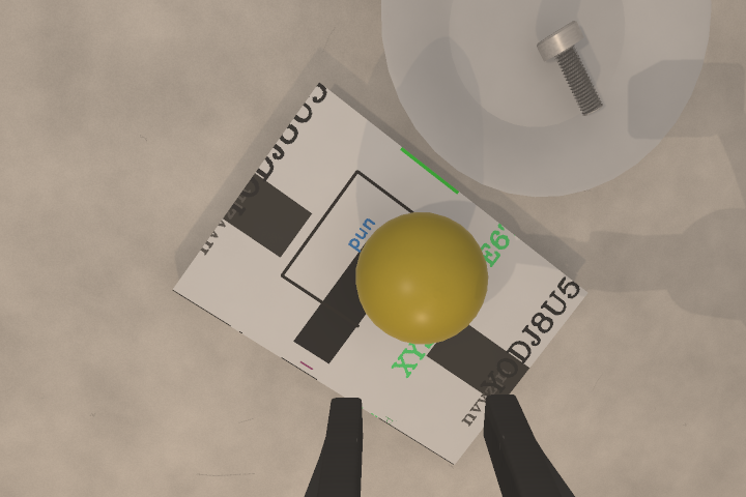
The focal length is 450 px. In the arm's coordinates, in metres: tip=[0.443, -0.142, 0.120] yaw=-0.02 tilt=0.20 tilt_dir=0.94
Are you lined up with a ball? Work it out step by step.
Ball: pixel (422, 278)
Spot straight below the gripper: (376, 301)
Error right in the picture ≈ 0.019 m
Error up in the picture ≈ 0.012 m
Picture right, in the arm's axes = (cos(yaw), sin(yaw)) = (cos(-0.02), sin(-0.02)) = (1.000, -0.020)
Picture up, in the arm's axes = (-sin(yaw), cos(yaw)) = (0.020, 1.000)
Move = error right × picture right + error up × picture up = 0.019 × (1.000, -0.020) + 0.012 × (0.020, 1.000) = (0.019, 0.012) m
New position = tip + move = (0.443, -0.142) + (0.019, 0.012) = (0.462, -0.130) m
Distance to move = √(0.019² + 0.012²) = 0.022 m
Lined up (within 0.02 m)? 0.022 ≥ 0.02, so no
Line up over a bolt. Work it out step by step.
Bolt: pixel (571, 65)
Spot straight below the gripper: (376, 301)
Error right in the picture ≈ 0.117 m
Error up in the picture ≈ 0.115 m
Picture right, in the arm's axes = (cos(yaw), sin(yaw)) = (cos(-0.02), sin(-0.02)) = (1.000, -0.020)
Picture up, in the arm's axes = (-sin(yaw), cos(yaw)) = (0.020, 1.000)
Move = error right × picture right + error up × picture up = 0.117 × (1.000, -0.020) + 0.115 × (0.020, 1.000) = (0.119, 0.113) m
New position = tip + move = (0.443, -0.142) + (0.119, 0.113) = (0.562, -0.029) m
Distance to move = √(0.119² + 0.113²) = 0.164 m
Already lined up (within 0.02 m)? 0.164 ≥ 0.02, so no
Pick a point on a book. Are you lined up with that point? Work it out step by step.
Book: pixel (310, 271)
Spot straight below the gripper: (376, 301)
Error right in the picture ≈ -0.032 m
Error up in the picture ≈ 0.003 m
Picture right, in the arm's axes = (cos(yaw), sin(yaw)) = (cos(-0.02), sin(-0.02)) = (1.000, -0.020)
Picture up, in the arm's axes = (-sin(yaw), cos(yaw)) = (0.020, 1.000)
Move = error right × picture right + error up × picture up = -0.032 × (1.000, -0.020) + 0.003 × (0.020, 1.000) = (-0.032, 0.004) m
New position = tip + move = (0.443, -0.142) + (-0.032, 0.004) = (0.411, -0.138) m
Distance to move = √((-0.032)² + 0.004²) = 0.032 m
Lined up (within 0.02 m)? 0.032 ≥ 0.02, so no
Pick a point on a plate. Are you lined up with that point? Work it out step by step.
Plate: pixel (527, 100)
Spot straight below the gripper: (376, 301)
Error right in the picture ≈ 0.099 m
Error up in the picture ≈ 0.099 m
Picture right, in the arm's axes = (cos(yaw), sin(yaw)) = (cos(-0.02), sin(-0.02)) = (1.000, -0.020)
Picture up, in the arm's axes = (-sin(yaw), cos(yaw)) = (0.020, 1.000)
Move = error right × picture right + error up × picture up = 0.099 × (1.000, -0.020) + 0.099 × (0.020, 1.000) = (0.101, 0.097) m
New position = tip + move = (0.443, -0.142) + (0.101, 0.097) = (0.544, -0.045) m
Distance to move = √(0.101² + 0.097²) = 0.140 m
Lined up (within 0.02 m)? 0.140 ≥ 0.02, so no
